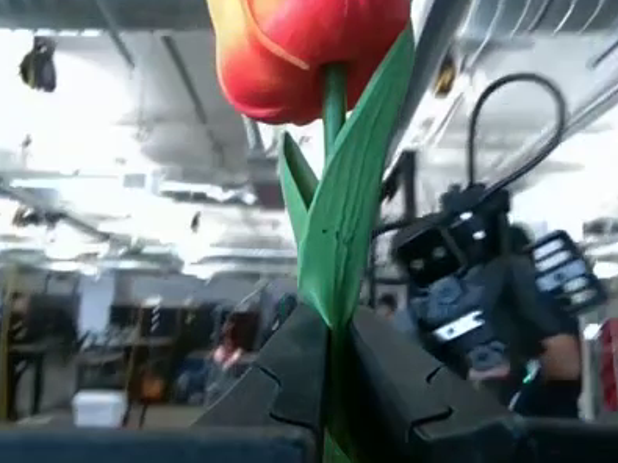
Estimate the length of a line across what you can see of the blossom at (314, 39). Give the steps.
Actual size ≈ 3.8 cm
Opposite edges: (215, 39), (396, 39)
Size in pixels = 396 - 215 = 181 px
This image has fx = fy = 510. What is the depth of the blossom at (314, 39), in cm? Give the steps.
Distance from the camera = focal length · actual size / size in pixels = 510 · 3.8 / 181 = 10.7 cm
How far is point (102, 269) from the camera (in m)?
5.471
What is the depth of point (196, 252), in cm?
553.0
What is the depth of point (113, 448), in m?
0.035
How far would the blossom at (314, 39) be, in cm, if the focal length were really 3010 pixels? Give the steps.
Distance from the camera = focal length · actual size / size in pixels = 3010 · 3.8 / 181 = 63.2 cm
